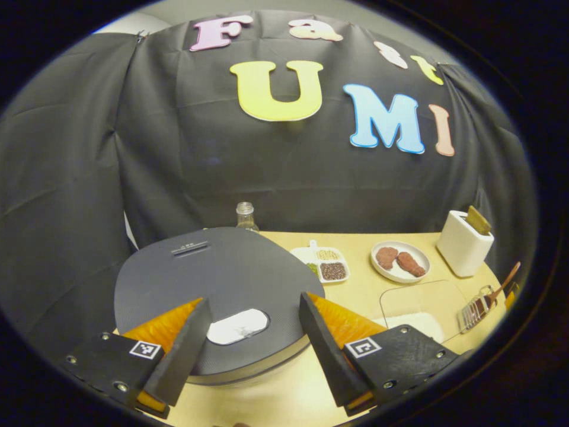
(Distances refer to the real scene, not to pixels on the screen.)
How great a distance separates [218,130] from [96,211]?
582 mm

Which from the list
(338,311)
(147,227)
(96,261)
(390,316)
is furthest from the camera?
(147,227)

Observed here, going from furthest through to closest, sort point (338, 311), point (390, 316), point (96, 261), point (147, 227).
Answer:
point (147, 227), point (96, 261), point (390, 316), point (338, 311)

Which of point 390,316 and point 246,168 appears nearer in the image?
point 390,316

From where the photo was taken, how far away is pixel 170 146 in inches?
23.59

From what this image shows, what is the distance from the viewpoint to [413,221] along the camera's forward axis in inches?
32.53

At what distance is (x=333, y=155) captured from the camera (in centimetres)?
69.4

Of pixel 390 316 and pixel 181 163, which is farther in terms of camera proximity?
pixel 181 163

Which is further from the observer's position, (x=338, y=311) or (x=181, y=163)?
(x=181, y=163)

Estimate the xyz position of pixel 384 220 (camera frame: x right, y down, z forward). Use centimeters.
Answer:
(48.8, 3.7, 82.2)

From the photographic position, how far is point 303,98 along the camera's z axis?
595 mm

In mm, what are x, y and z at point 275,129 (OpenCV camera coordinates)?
(-21, -354, 642)

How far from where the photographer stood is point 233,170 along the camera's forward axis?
2.267 feet

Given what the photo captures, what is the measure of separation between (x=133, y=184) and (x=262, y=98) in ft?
2.130

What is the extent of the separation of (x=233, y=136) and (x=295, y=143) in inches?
9.26

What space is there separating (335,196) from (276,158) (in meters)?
0.295

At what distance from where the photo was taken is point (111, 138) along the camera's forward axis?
465 mm

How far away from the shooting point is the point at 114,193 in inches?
19.82

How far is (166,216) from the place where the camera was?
0.678 meters

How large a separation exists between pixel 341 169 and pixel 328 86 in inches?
15.51

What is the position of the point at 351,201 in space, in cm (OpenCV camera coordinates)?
(29.1, -5.9, 77.7)

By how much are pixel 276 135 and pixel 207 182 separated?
0.341 meters

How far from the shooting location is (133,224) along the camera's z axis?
0.629m
